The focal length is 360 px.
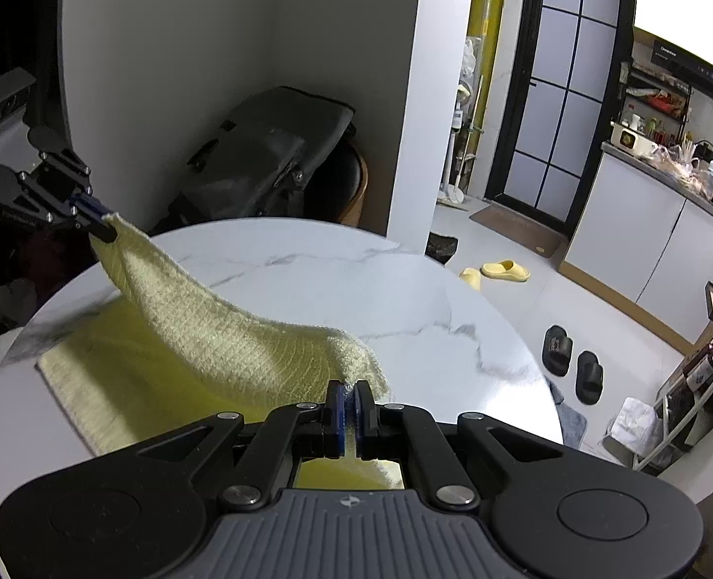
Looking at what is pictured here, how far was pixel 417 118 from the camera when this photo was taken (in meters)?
0.765

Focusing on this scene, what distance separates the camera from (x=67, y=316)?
292 millimetres

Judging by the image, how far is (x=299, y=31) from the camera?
2.477 feet

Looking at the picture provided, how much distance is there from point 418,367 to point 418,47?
2.233 ft

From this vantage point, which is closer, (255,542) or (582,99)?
(255,542)

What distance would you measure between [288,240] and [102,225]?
223 millimetres

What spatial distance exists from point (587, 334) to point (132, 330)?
5.167 feet

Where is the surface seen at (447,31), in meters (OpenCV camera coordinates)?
(0.219, -0.618, 0.684)

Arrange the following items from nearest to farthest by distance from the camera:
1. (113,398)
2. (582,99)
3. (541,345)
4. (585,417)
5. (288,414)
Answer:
(288,414)
(113,398)
(585,417)
(541,345)
(582,99)

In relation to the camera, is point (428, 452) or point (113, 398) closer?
point (428, 452)

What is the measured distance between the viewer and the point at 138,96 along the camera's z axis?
61.5 cm

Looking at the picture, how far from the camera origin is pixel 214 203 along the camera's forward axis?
0.735 meters

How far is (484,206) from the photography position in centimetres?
217.6

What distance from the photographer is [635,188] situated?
1202 mm

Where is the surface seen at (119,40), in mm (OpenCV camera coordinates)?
(-499, -539, 505)

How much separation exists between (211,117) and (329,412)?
91.4 cm

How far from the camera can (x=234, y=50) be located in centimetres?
73.9

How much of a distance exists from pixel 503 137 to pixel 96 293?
2195mm

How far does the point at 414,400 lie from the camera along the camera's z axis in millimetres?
267

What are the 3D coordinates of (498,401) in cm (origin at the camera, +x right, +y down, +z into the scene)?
(11.9, 9.2, 27.5)

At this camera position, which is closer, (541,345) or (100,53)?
(100,53)

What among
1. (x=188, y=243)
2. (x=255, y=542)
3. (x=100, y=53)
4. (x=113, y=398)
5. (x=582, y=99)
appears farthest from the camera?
(x=582, y=99)

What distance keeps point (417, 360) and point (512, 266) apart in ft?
4.684
